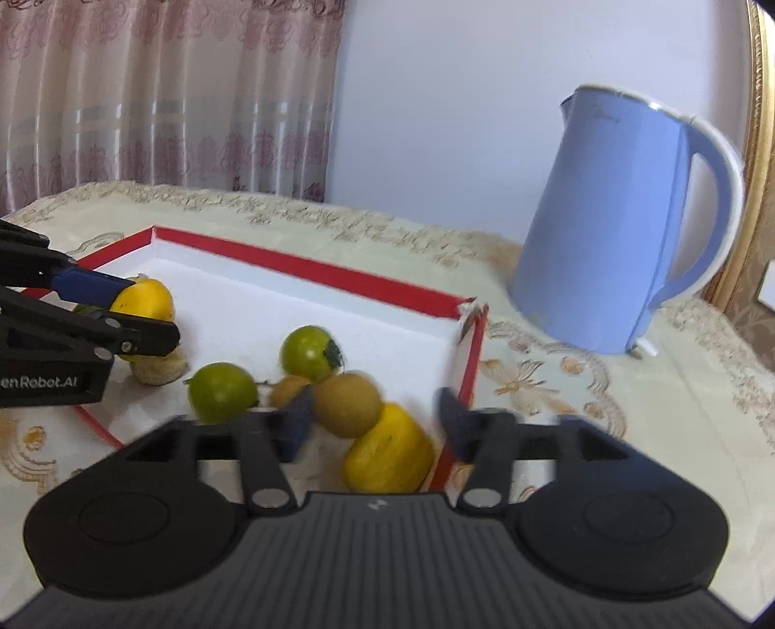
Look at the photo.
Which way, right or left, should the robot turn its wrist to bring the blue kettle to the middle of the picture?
right

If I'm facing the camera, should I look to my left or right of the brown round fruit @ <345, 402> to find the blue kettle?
left

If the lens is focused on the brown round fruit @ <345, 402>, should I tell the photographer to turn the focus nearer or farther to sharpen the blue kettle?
farther

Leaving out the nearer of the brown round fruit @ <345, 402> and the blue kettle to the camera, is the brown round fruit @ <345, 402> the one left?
no

